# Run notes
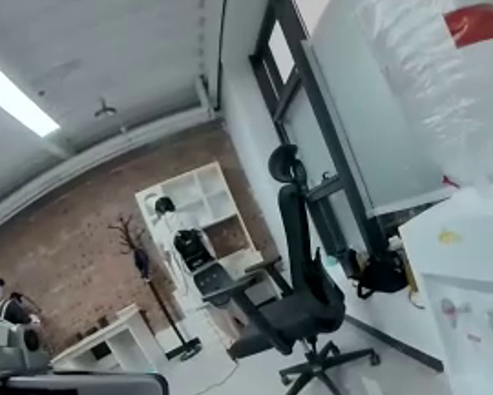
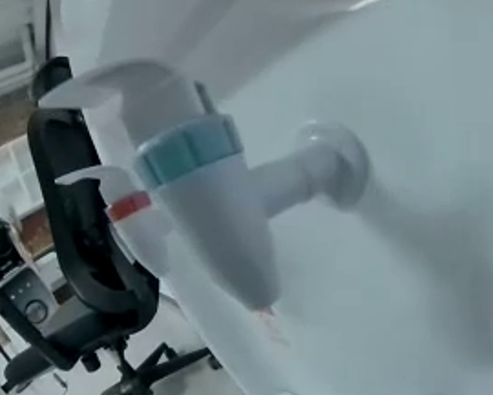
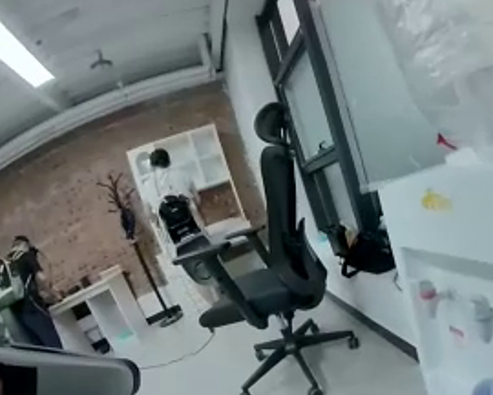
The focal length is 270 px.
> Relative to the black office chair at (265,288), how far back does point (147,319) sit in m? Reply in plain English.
Around 2.18 meters deeper.
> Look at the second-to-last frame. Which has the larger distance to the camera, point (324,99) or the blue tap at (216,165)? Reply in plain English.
Point (324,99).
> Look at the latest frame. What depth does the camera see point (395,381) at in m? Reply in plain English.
0.86 meters.
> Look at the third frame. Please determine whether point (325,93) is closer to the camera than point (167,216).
yes
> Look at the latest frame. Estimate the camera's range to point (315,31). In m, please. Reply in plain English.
The depth is 1.74 meters.
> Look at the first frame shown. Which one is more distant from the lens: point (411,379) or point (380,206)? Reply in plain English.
Point (380,206) is deeper.
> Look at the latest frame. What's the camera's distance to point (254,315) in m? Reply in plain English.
I'd estimate 1.09 meters.
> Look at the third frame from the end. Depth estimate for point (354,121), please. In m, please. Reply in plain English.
It's 1.64 meters away.
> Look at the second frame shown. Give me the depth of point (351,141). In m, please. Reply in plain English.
The camera is 0.08 meters from point (351,141).
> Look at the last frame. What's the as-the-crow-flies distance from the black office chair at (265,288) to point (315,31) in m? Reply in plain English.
I'd say 1.60 meters.
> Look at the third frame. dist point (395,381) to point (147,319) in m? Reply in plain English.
Approximately 3.18 meters.
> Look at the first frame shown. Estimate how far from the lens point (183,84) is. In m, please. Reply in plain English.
About 3.56 meters from the camera.
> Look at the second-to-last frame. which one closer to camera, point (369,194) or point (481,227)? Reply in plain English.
That would be point (481,227).
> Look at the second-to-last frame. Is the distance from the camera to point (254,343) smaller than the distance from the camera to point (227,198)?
no
